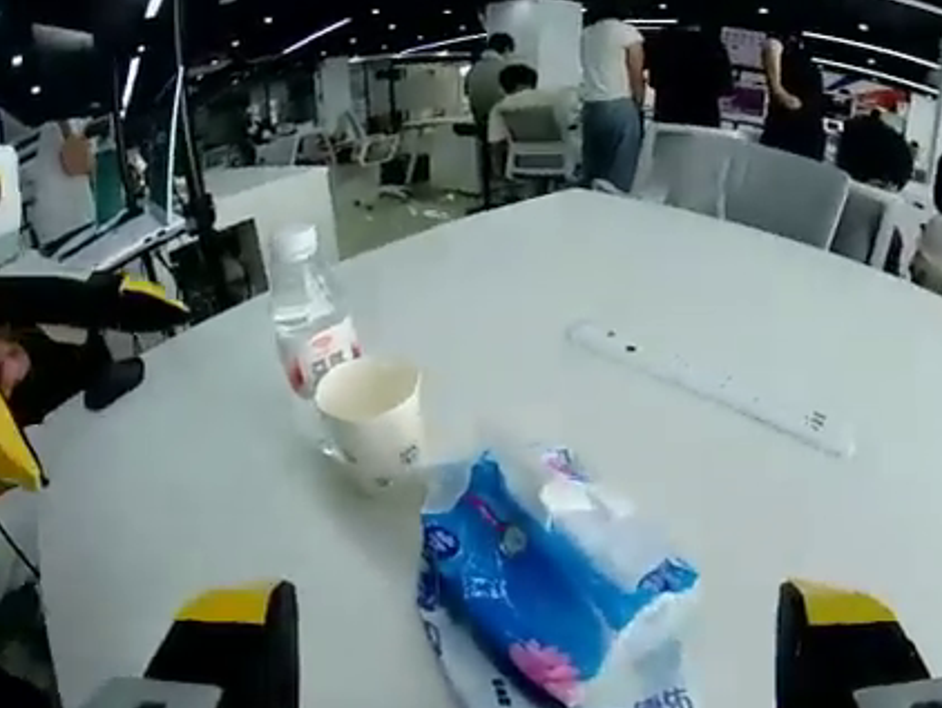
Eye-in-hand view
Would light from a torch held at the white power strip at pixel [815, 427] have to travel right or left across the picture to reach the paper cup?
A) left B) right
A
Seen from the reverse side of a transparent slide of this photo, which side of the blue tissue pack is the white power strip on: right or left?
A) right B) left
B
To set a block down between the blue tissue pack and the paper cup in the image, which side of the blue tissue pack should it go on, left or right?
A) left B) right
A
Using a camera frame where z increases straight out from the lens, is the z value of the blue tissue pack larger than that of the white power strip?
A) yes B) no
B
